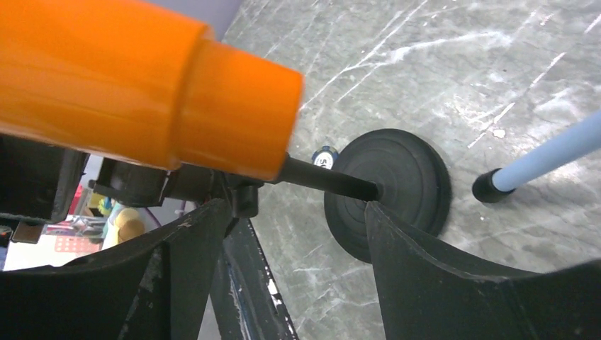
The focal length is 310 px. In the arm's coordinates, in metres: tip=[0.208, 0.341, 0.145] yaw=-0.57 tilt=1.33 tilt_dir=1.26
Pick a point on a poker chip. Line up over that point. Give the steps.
Poker chip: at (324, 157)
Going straight down, the gripper lands at: (422, 234)
Offset right in the image ≈ -0.094 m
Offset up in the image ≈ 0.089 m
Image right, in the arm's axes = (cos(yaw), sin(yaw)) = (cos(-0.57), sin(-0.57)) = (0.842, -0.540)
Image up, in the arm's axes = (-sin(yaw), cos(yaw)) = (0.540, 0.842)
Move = offset right × image right + offset up × image up = -0.094 × (0.842, -0.540) + 0.089 × (0.540, 0.842) = (-0.031, 0.126) m
Goal = tip + move = (0.208, 0.341) + (-0.031, 0.126) = (0.177, 0.467) m
Distance to move = √((-0.031)² + 0.126²) = 0.130 m
Lined up already (within 0.02 m)? 0.130 ≥ 0.02, so no
